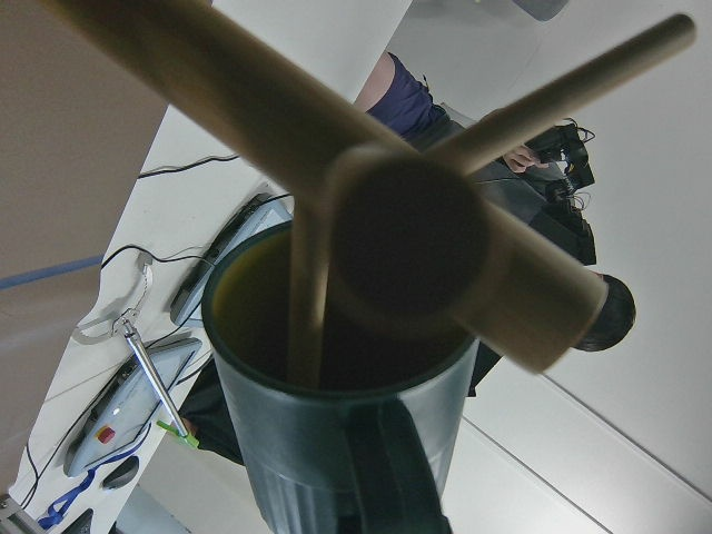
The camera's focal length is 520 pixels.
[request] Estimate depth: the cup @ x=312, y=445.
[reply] The depth is 13.1 centimetres.
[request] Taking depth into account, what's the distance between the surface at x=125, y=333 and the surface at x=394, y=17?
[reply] Just about 72.8 centimetres.
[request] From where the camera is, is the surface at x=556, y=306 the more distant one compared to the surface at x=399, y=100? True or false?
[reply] false
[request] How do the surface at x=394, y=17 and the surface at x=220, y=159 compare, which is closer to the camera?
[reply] The surface at x=220, y=159.
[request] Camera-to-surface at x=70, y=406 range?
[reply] Maybe 87.8 centimetres.
